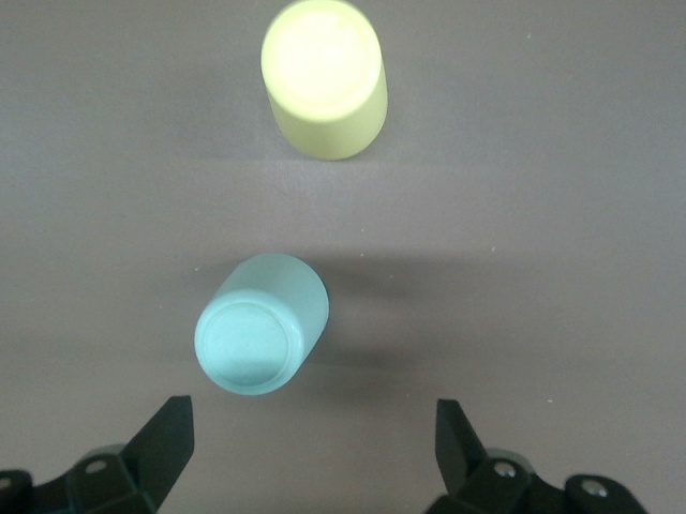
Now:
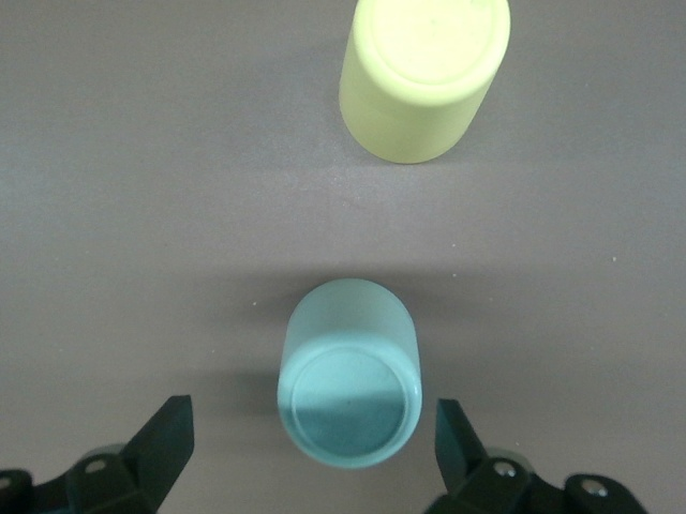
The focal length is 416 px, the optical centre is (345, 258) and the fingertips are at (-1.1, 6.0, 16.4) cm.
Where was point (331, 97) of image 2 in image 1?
[266, 100]
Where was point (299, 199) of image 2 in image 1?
[236, 185]
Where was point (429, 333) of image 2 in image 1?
[340, 303]
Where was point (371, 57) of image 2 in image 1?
[272, 84]
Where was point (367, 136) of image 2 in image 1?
[290, 137]
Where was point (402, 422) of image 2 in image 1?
[284, 366]
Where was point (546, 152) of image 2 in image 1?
[442, 157]
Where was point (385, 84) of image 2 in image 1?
[284, 105]
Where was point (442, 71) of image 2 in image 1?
[327, 97]
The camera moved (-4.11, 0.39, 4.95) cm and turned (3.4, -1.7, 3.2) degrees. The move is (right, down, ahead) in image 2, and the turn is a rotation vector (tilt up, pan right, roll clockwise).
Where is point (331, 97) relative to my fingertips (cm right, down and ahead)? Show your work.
In image 1: (266, 100)
Lens distortion: small
Corrected for the turn = (266, 100) rotated by (-3.4, 1.7, -3.2) degrees = (272, 133)
Parallax in x = 272 - 331 = -59 px
Pixels from centre = 272 - 345 = -73 px
Depth = (focal length * move right - pixels from centre * move ahead) / parallax = (416 * (-4.11) - (-73) * 4.95) / (-59) = (-1709.76 - (-361.35)) / (-59) = -1348.41 / (-59) = 22.9 cm
Right of the camera = (x - centre x) * depth / focal length = (331 - 345) * 22.9 / 416 = -0.8 cm
Down from the camera = (y - centre y) * depth / focal length = (97 - 258) * 22.9 / 416 = -8.9 cm
Offset = (right, down, depth) - fingertips = (-0.8, -8.9, 22.9) - (-1.1, 6.0, 16.4) = (0.3, -14.9, 6.5) cm
Between the fingers? no
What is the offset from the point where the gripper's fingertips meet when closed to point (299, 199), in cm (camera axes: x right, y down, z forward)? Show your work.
In image 1: (236, 185)
Lens distortion: small
Corrected for the turn = (236, 185) rotated by (-3.4, 1.7, -3.2) degrees = (247, 216)
Parallax in x = 247 - 299 = -52 px
Pixels from centre = 247 - 345 = -98 px
Depth = (focal length * move right - pixels from centre * move ahead) / parallax = (416 * (-4.11) - (-98) * 4.95) / (-52) = (-1709.76 - (-485.1)) / (-52) = -1224.66 / (-52) = 23.6 cm
Right of the camera = (x - centre x) * depth / focal length = (299 - 345) * 23.6 / 416 = -2.6 cm
Down from the camera = (y - centre y) * depth / focal length = (199 - 258) * 23.6 / 416 = -3.3 cm
Offset = (right, down, depth) - fingertips = (-2.6, -3.3, 23.6) - (-1.1, 6.0, 16.4) = (-1.5, -9.3, 7.2) cm
Between the fingers? no
